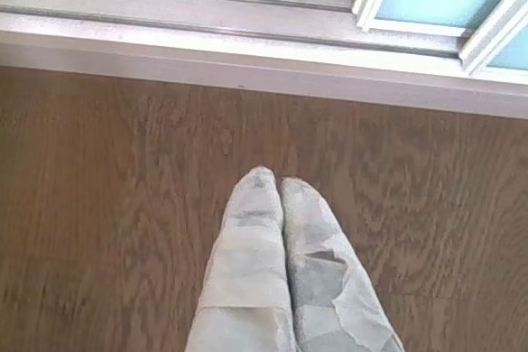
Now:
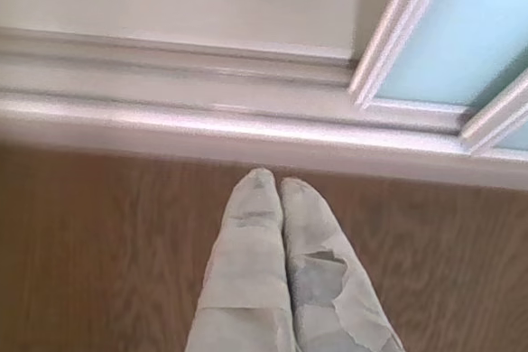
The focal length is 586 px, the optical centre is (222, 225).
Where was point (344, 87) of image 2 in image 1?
[346, 9]
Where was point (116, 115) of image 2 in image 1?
[125, 38]
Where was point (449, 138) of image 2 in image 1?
[447, 59]
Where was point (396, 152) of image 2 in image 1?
[396, 73]
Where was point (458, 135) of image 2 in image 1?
[456, 56]
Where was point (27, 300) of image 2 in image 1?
[37, 217]
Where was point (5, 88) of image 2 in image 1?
[17, 11]
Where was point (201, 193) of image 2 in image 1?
[207, 114]
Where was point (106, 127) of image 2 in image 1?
[116, 48]
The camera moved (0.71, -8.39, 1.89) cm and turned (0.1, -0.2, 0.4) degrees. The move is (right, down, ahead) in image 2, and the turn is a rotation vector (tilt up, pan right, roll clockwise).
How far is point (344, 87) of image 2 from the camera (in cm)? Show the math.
Match in image 1: (346, 9)
Lens distortion: small
With the camera's turn undone = (346, 9) rotated by (-0.1, 0.2, -0.4) degrees = (347, 9)
Parallax in y = 9 - 87 = -78 px
Pixels from centre = 9 - 225 = -216 px
Depth = (focal length * move down - pixels from centre * move ahead) / parallax = (586 * (-8.39) - (-216) * 1.89) / (-78) = (-4916.54 - (-408.24)) / (-78) = -4508.3 / (-78) = 57.8 cm
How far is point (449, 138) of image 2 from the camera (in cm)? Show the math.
Match in image 1: (447, 59)
Lens distortion: small
With the camera's turn undone = (447, 59) rotated by (-0.1, 0.2, -0.4) degrees = (448, 58)
Parallax in y = 58 - 138 = -80 px
Pixels from centre = 58 - 225 = -167 px
Depth = (focal length * move down - pixels from centre * move ahead) / parallax = (586 * (-8.39) - (-167) * 1.89) / (-80) = (-4916.54 - (-315.63)) / (-80) = -4600.91 / (-80) = 57.5 cm
